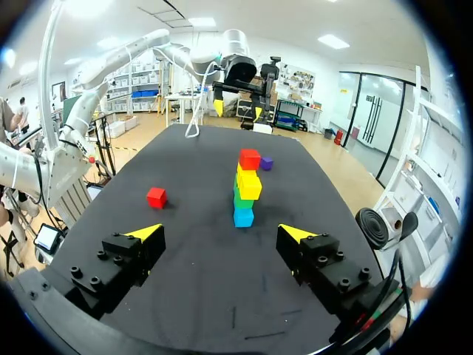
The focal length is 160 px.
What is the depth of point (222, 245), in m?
0.245
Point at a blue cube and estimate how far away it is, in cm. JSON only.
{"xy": [244, 217], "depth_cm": 27.2}
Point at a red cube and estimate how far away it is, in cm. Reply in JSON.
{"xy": [157, 197], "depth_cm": 28.2}
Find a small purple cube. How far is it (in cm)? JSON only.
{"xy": [267, 162], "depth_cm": 45.9}
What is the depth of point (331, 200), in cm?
37.2
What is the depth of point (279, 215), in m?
0.318
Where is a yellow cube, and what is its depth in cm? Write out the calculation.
Position in the image: (250, 188)
Opposite edges: (250, 175), (250, 199)
Apparent span = 199 − 175 = 24 px
Actual span ≈ 4.1 cm
Depth = focal length × actual span ÷ apparent span = 160 × 4.1 ÷ 24 = 27.3 cm
